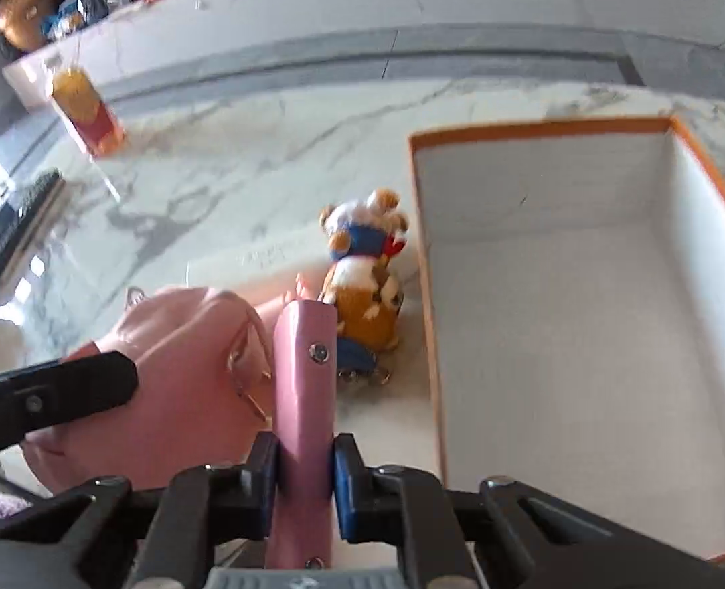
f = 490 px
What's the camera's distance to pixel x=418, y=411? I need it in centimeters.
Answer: 34.1cm
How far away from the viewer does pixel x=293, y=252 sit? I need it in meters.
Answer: 0.415m
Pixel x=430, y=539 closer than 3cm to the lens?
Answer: No
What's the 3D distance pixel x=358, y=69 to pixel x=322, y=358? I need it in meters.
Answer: 1.554m
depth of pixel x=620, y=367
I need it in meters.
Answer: 0.326m
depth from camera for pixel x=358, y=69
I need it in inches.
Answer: 59.1in
